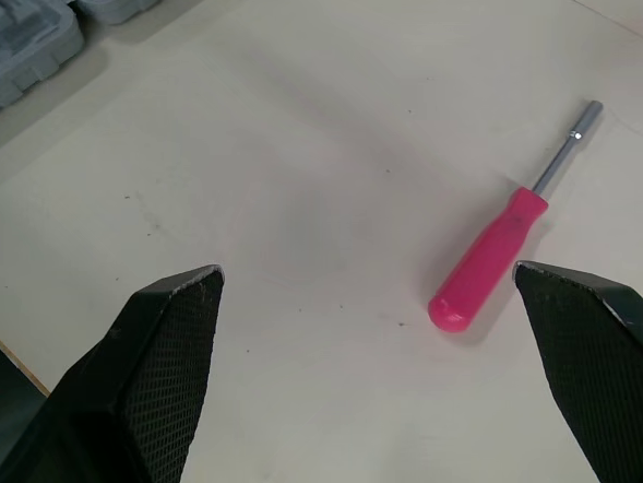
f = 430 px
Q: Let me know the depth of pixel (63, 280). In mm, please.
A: 211
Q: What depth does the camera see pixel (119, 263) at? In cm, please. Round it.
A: 21
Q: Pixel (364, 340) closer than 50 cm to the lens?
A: Yes
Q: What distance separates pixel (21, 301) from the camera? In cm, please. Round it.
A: 21
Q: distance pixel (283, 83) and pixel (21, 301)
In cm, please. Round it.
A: 18
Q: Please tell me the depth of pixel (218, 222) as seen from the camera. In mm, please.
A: 223
